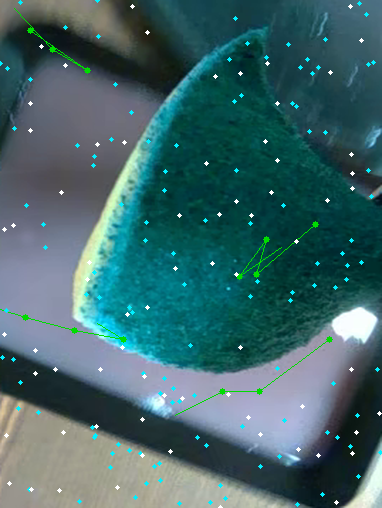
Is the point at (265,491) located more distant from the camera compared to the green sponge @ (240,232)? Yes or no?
yes
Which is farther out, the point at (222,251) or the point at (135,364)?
the point at (135,364)
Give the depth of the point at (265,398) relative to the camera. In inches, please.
approximately 11 inches
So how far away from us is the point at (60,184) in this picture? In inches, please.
approximately 11 inches
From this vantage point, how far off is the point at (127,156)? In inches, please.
approximately 11 inches
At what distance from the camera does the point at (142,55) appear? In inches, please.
approximately 11 inches
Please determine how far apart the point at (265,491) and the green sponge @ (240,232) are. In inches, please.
approximately 9 inches
